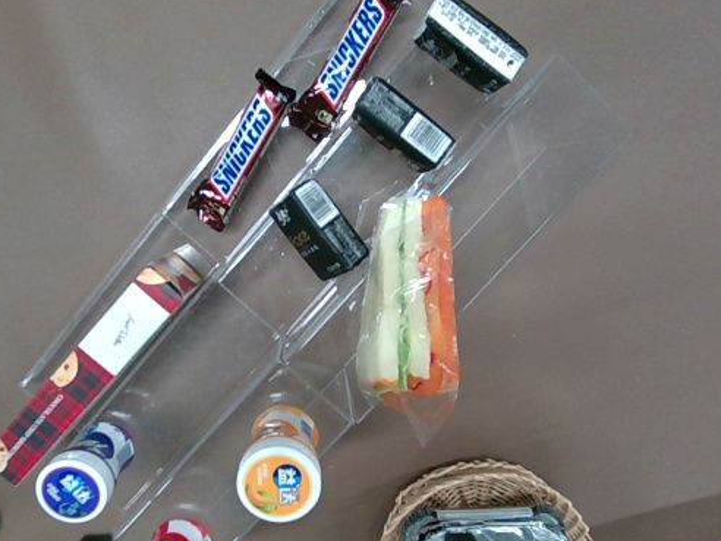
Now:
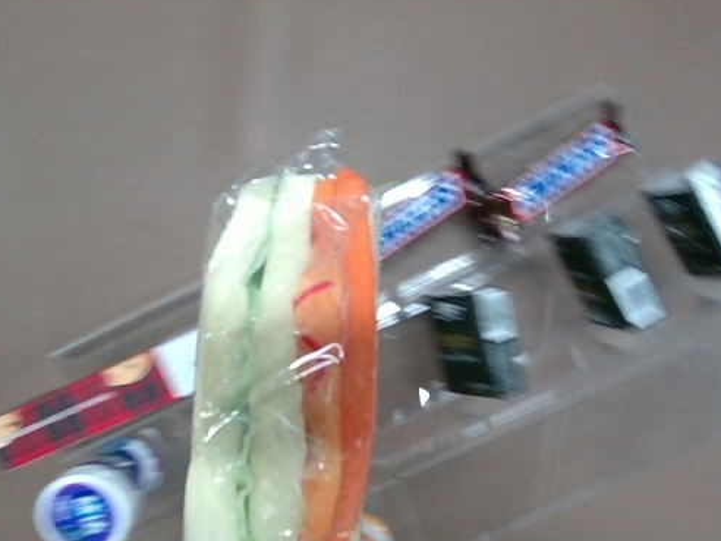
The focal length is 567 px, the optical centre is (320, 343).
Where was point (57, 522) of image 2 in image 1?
[55, 504]
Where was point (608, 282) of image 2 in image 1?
[404, 134]
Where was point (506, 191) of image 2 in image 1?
[317, 87]
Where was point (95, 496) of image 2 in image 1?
[73, 473]
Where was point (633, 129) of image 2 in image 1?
out of view
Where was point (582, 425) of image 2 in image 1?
[479, 260]
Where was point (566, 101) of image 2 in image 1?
out of view
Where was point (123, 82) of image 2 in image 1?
out of view
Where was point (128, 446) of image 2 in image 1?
[96, 429]
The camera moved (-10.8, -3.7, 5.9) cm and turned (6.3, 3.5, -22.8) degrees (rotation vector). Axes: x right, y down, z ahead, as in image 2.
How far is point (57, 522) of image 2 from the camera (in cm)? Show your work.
Same point in image 1: (55, 504)
Lens distortion: small
Without the rotation = (55, 504) rotated by (-6.3, -3.5, 22.8) degrees = (-53, 447)
Shift in x = -53 − 57 = -110 px
Pixels from centre = -53 − 320 = -373 px
Depth = (focal length × move right − pixels from centre × move ahead) ÷ shift = (567 × (-10.8) − (-373) × 5.9) ÷ (-110) = (-6123.6 − (-2200.7)) ÷ (-110) = -3922.9 ÷ (-110) = 35.7 cm
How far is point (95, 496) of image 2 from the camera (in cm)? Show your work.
Same point in image 1: (73, 473)
Lens distortion: small
Without the rotation = (73, 473) rotated by (-6.3, -3.5, 22.8) degrees = (-20, 424)
Shift in x = -20 − 95 = -115 px
Pixels from centre = -20 − 320 = -340 px
Depth = (focal length × move right − pixels from centre × move ahead) ÷ shift = (567 × (-10.8) − (-340) × 5.9) ÷ (-115) = (-6123.6 − (-2006)) ÷ (-115) = -4117.6 ÷ (-115) = 35.8 cm
